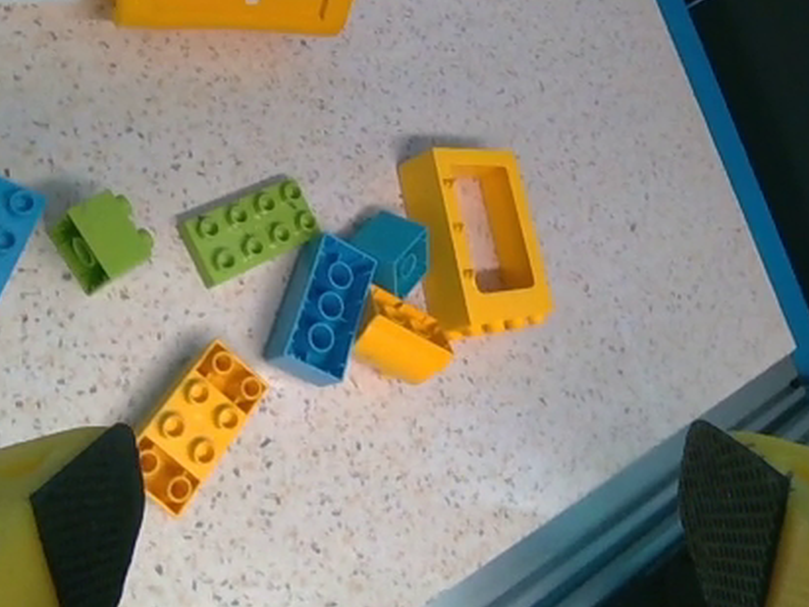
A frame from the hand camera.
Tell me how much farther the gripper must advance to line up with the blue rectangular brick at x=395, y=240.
Around 10.3 in to go.
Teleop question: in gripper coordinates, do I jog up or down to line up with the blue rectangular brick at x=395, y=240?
Shift down.
